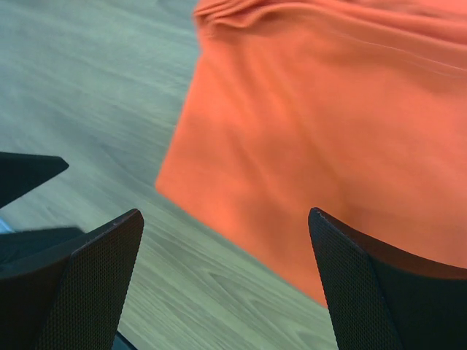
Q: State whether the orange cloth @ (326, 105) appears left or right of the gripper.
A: right
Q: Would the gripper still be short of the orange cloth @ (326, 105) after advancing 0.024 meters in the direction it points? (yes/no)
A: yes
